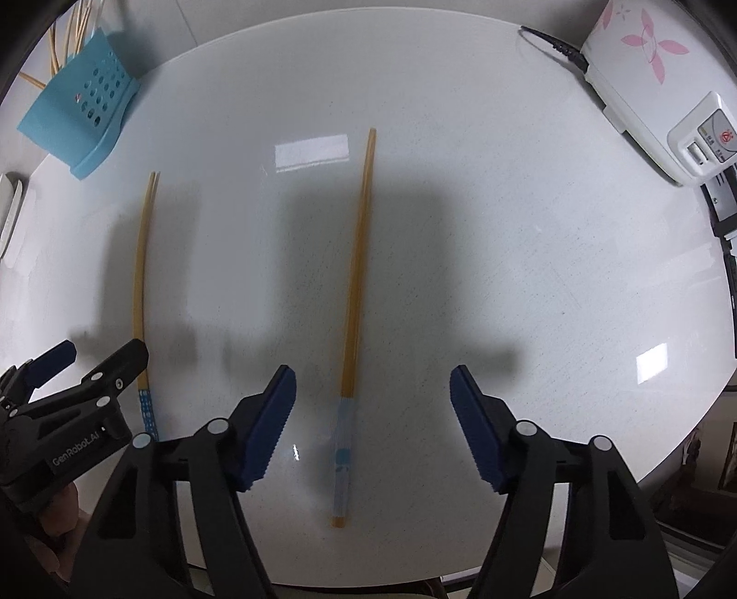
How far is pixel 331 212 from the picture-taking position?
154 millimetres

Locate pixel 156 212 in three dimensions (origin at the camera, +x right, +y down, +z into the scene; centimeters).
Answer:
(-15.9, -6.4, 15.3)

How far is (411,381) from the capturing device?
0.139 metres

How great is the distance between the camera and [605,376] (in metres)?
0.140

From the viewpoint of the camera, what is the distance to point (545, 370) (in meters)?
0.140

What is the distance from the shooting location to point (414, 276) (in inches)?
5.82

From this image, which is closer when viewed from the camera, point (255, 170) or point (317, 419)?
point (317, 419)

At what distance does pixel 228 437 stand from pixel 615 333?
223 millimetres

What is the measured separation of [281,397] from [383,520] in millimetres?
101

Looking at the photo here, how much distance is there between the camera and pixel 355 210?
15.4 centimetres

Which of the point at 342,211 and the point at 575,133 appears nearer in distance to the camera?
the point at 342,211

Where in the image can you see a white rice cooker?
(654, 79)

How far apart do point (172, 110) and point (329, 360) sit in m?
0.276

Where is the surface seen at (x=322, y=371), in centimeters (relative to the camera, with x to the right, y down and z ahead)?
(-2.7, 3.6, 13.8)

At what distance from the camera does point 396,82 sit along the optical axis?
17.6 centimetres

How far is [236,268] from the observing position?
0.147 meters

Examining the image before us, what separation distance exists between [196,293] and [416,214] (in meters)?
0.136

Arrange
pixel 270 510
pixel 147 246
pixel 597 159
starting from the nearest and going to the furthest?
pixel 270 510 < pixel 147 246 < pixel 597 159
